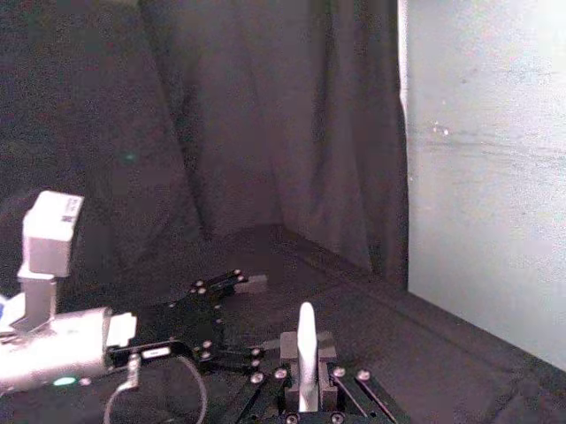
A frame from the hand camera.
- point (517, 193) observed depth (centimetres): 63
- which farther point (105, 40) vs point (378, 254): point (378, 254)
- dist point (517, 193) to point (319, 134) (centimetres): 40
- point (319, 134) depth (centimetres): 79
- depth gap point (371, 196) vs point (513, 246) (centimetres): 17
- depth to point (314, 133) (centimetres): 78
